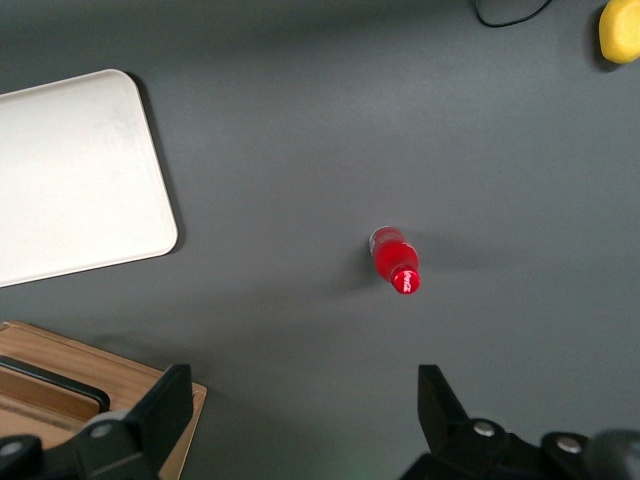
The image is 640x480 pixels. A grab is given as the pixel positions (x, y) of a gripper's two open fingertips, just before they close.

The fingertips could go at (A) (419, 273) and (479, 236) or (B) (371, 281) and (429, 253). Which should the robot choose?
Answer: B

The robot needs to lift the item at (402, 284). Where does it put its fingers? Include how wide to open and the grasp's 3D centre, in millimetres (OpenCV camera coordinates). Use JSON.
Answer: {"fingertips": [[378, 280], [422, 255]], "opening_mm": 54, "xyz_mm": [82, 30, 419]}

